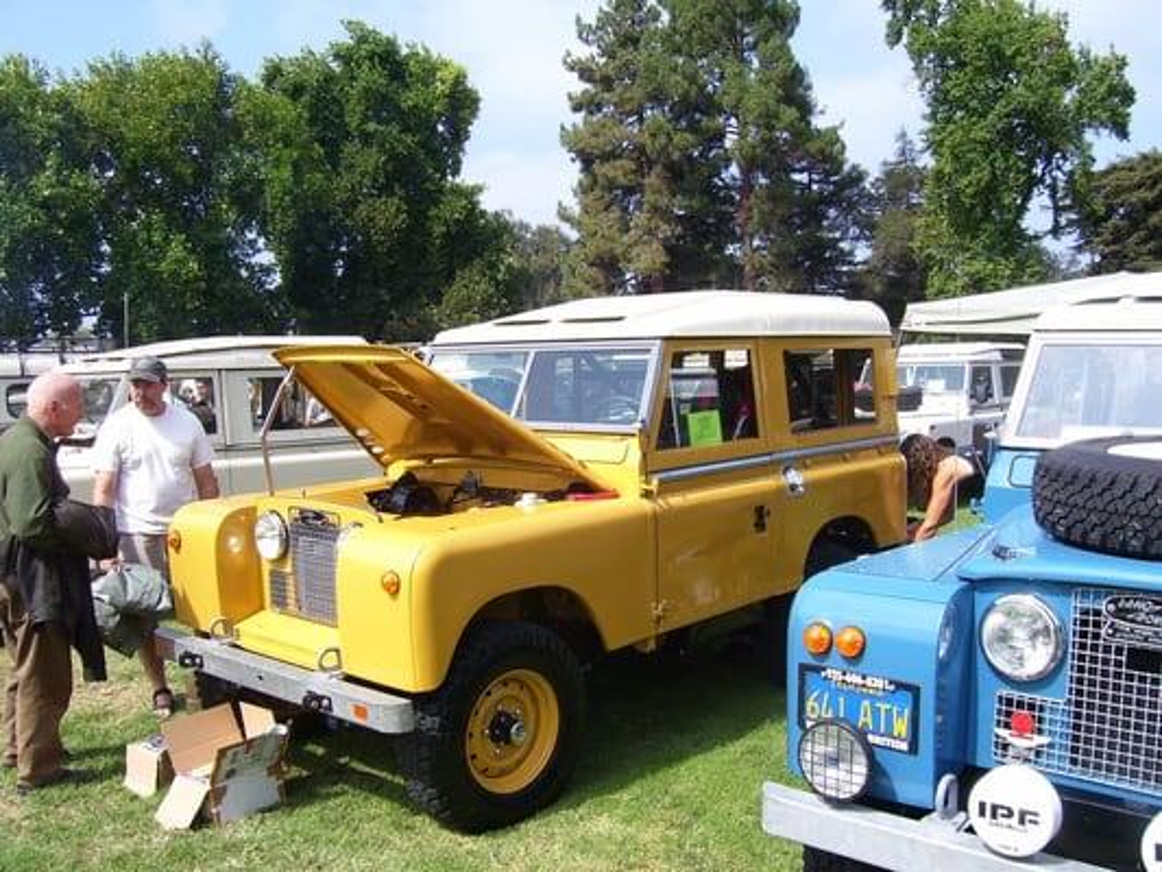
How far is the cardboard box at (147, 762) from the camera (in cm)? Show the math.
Endpoints: (148, 735), (148, 798)
Actual size ≈ 27.7 cm
Size in the image = 798 - 735 = 63 px
Focal length ≈ 1040 px
Depth = focal length * actual size / size in the image = 1040 * 27.7 / 63 = 457.3 cm
